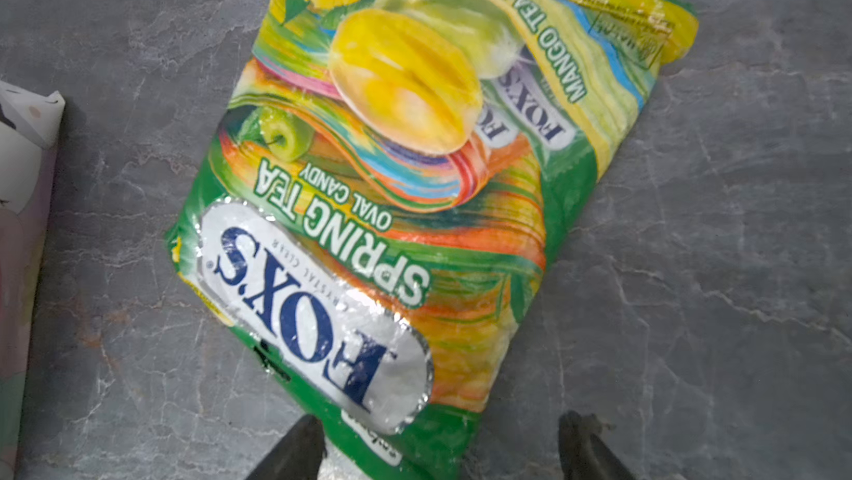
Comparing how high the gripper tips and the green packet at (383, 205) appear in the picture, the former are lower.
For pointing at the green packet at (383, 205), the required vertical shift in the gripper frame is up.
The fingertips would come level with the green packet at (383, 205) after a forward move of 3.0 centimeters.
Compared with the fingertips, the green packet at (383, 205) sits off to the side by 1.3 centimeters left.
